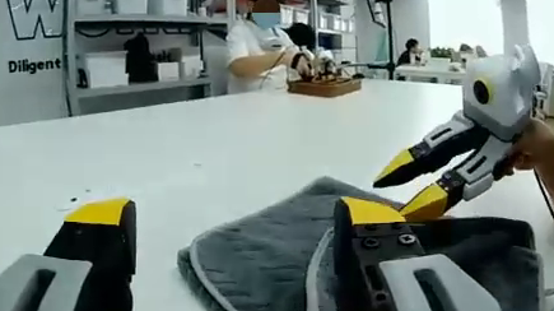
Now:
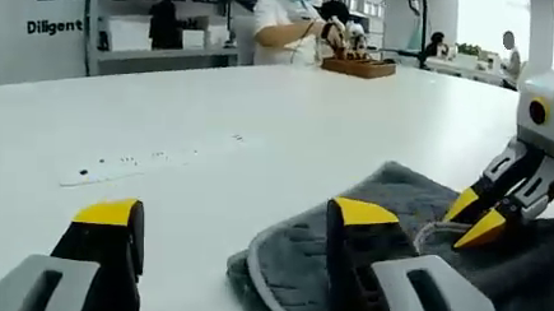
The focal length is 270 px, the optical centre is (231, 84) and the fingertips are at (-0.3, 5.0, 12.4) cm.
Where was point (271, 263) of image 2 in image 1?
[208, 256]
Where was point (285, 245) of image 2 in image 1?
[220, 243]
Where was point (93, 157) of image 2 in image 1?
[80, 187]
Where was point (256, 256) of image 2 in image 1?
[196, 252]
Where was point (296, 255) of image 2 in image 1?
[227, 250]
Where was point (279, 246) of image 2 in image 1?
[214, 244]
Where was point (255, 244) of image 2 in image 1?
[196, 242]
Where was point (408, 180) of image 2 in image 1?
[338, 191]
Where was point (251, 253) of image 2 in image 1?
[192, 249]
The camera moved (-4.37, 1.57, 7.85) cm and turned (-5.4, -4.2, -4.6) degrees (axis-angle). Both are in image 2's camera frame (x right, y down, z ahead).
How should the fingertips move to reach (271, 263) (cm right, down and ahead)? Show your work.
Same point in image 1: (208, 256)
Lens distortion: too large to triangulate
Depth: about 15.1 cm
Right of the camera: about 2.7 cm
Down from the camera: about 12.0 cm
From the fingertips = (right, down, depth) - fingertips = (2.7, 12.0, 15.1) - (-0.3, 5.0, 12.4) = (3.0, 7.0, 2.7) cm
If I closed now, would that point be between the fingertips? no
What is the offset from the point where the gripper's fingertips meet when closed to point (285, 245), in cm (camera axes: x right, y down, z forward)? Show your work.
Same point in image 1: (220, 243)
Lens distortion: too large to triangulate
Depth: about 16.7 cm
Right of the camera: about 3.9 cm
Down from the camera: about 11.6 cm
From the fingertips = (right, down, depth) - fingertips = (3.9, 11.6, 16.7) - (-0.3, 5.0, 12.4) = (4.2, 6.6, 4.3) cm
If I closed now, would that point be between the fingertips? no
